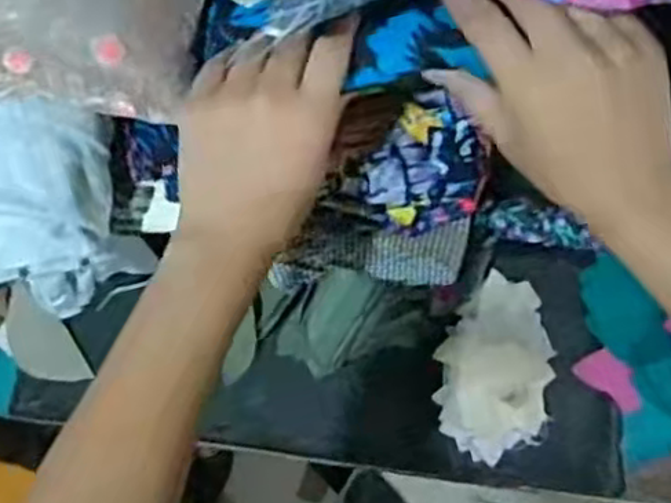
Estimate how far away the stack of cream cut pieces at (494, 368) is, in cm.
78.9
